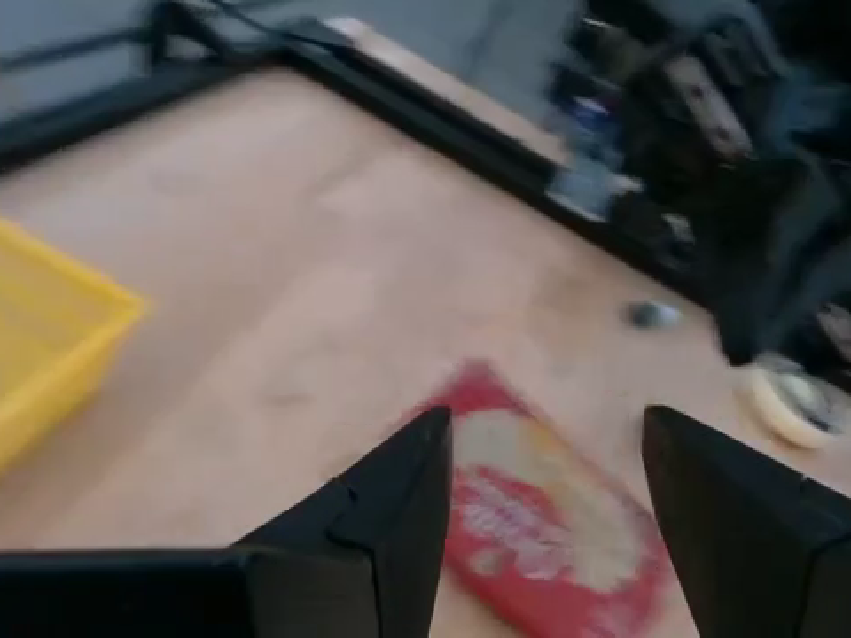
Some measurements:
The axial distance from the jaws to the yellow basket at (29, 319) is 5.4 inches.
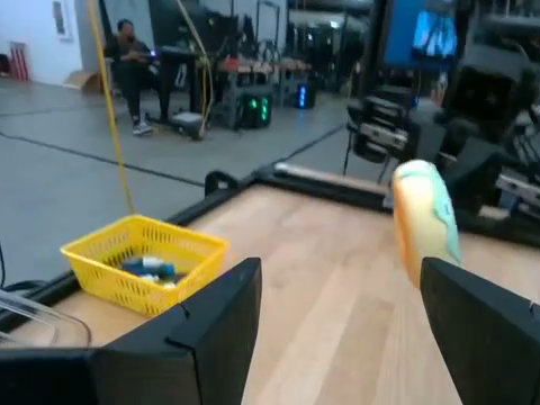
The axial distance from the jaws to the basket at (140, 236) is 13.7 inches.
